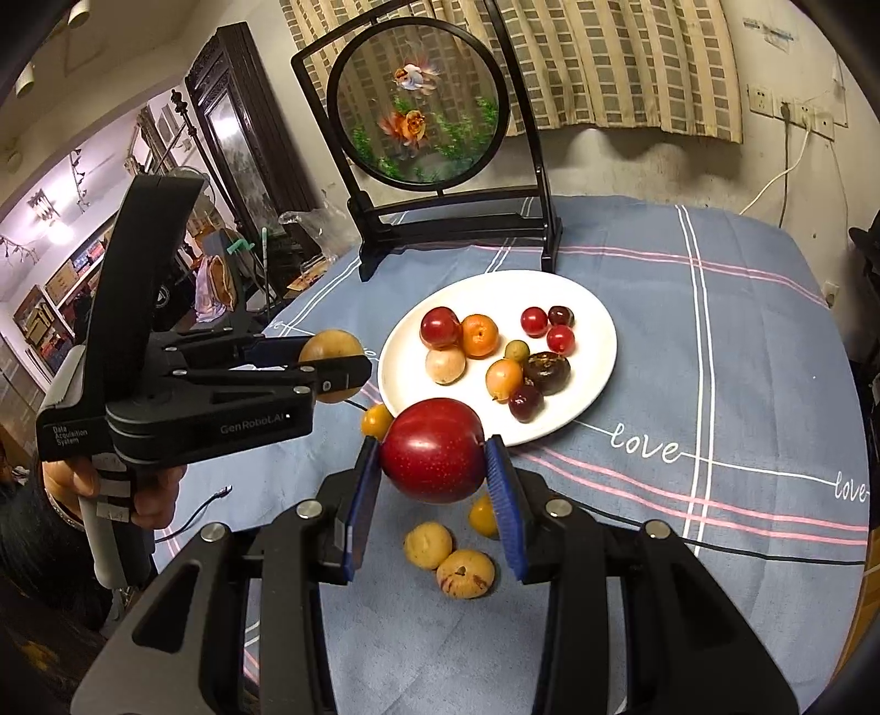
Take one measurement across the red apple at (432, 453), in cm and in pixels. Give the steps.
Physical span ~ 3.6 cm
Edge pixels: (429, 399), (435, 504)
Span in the image = sqrt((435 - 429)**2 + (504 - 399)**2) = 105 px
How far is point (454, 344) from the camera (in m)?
0.357
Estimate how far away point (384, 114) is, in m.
0.423
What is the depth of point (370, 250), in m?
0.620
